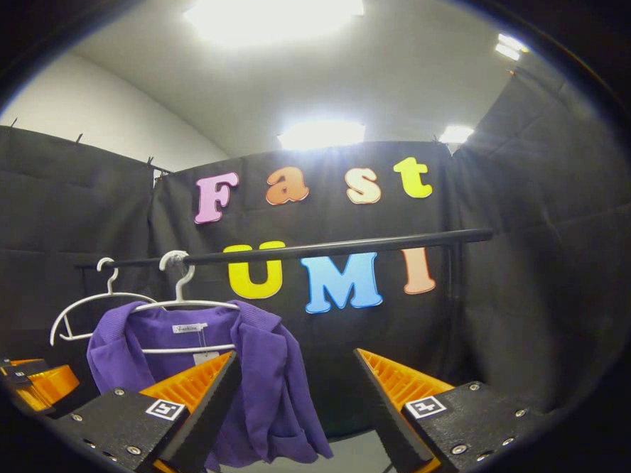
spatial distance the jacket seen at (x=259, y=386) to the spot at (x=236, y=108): 288.2 cm.
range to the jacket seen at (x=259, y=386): 30.3 cm.
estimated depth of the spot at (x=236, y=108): 218.2 cm.
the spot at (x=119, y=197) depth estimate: 109.3 cm.
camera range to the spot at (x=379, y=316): 99.0 cm.
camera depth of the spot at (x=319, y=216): 114.7 cm.
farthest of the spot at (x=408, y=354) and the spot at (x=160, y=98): The spot at (x=160, y=98).
